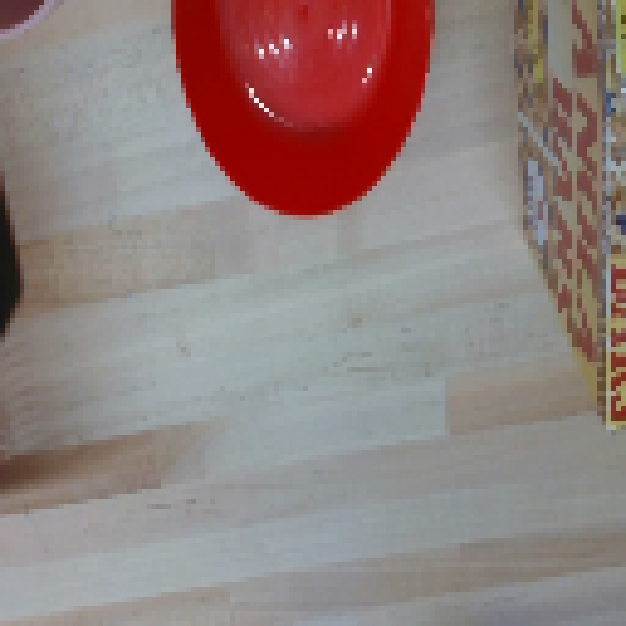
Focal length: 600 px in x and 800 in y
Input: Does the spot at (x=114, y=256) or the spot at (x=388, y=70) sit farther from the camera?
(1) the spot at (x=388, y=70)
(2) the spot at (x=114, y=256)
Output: 2
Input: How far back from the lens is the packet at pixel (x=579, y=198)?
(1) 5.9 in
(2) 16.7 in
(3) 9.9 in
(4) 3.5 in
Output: 3
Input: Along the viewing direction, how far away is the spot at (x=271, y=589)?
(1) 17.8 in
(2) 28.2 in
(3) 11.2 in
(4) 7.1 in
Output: 1
